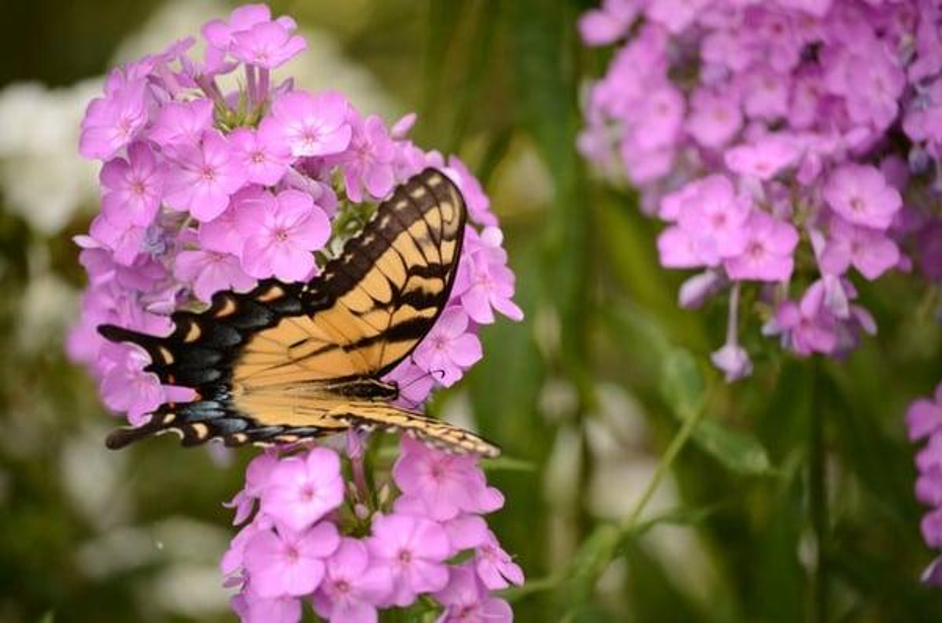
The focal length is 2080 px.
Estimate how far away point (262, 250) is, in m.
0.47
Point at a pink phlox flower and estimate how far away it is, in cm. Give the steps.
Pixel: (441, 482)
Edges: (396, 462), (501, 506)
Apparent span = √((501 − 396)² + (506 − 462)²) = 114 px
True span ≈ 2.5 cm
Distance = focal length × true span / apparent span = 2080 × 2.5 / 114 = 45.6 cm
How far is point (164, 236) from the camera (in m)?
0.50
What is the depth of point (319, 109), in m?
0.49
